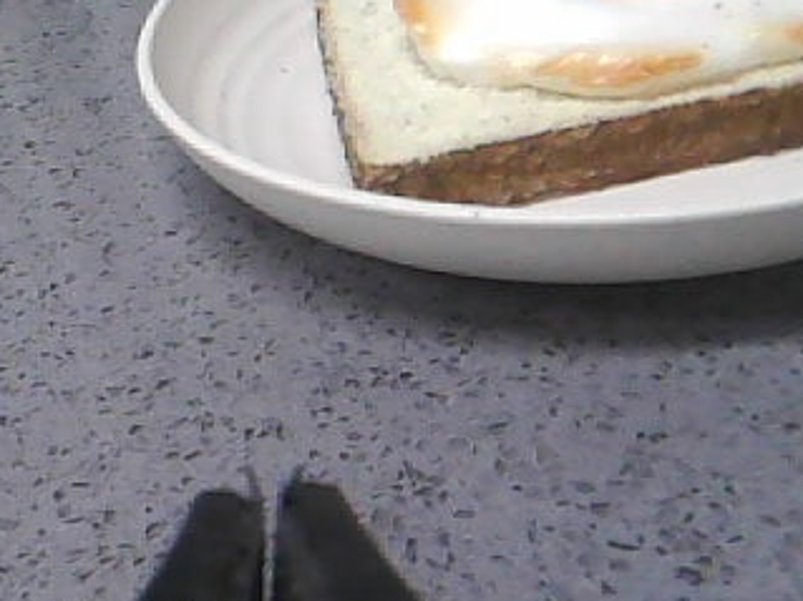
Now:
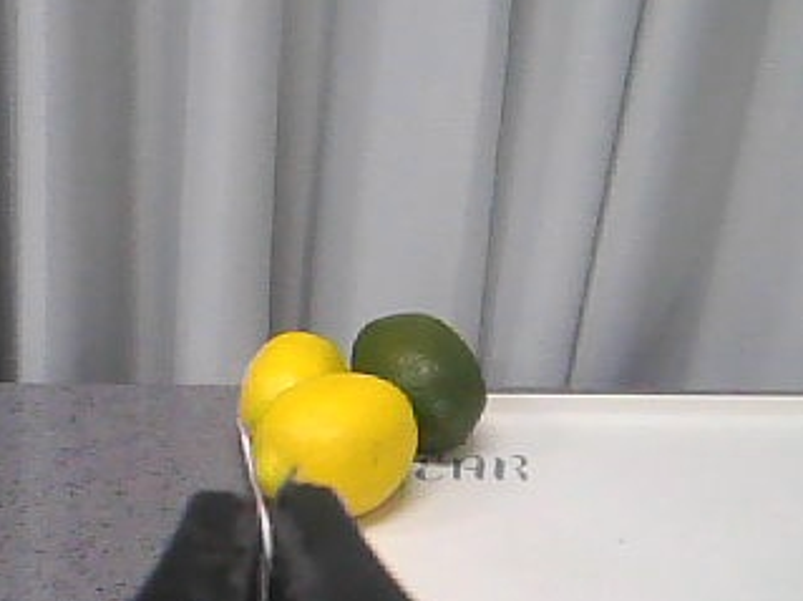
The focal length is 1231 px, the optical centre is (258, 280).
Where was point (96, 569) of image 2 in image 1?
out of view
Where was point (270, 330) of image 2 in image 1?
out of view
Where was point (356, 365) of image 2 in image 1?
out of view
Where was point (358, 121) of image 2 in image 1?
out of view
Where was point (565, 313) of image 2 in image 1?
out of view
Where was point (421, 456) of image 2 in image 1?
out of view
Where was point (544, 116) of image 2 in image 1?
out of view
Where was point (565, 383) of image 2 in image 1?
out of view
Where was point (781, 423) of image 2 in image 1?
out of view
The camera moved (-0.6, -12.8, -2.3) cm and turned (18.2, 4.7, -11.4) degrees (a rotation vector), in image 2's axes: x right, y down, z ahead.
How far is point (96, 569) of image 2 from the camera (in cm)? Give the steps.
Match in image 1: out of view, so can't triangulate
Depth by eye ≈ 51.0 cm
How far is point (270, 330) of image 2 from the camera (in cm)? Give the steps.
Match in image 1: out of view, so can't triangulate
Depth by eye ≈ 74.4 cm
